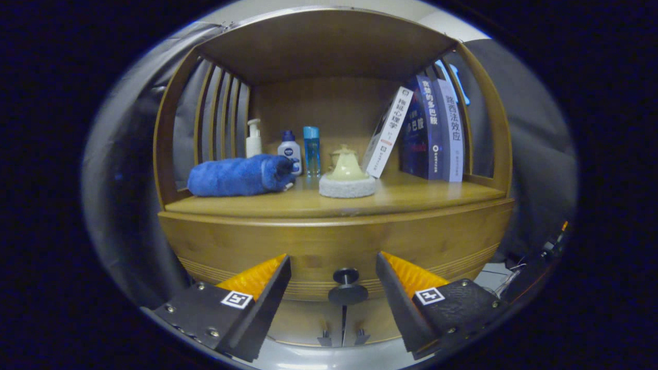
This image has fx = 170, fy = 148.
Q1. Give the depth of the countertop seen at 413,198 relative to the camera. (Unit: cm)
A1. 18.5 centimeters

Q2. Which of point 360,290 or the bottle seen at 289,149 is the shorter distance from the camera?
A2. point 360,290

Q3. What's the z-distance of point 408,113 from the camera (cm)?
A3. 35.8 centimeters

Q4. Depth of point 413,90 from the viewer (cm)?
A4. 29.9 centimeters

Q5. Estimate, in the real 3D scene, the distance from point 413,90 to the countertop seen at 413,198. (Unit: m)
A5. 0.311 meters

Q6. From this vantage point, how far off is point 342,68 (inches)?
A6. 15.6 inches

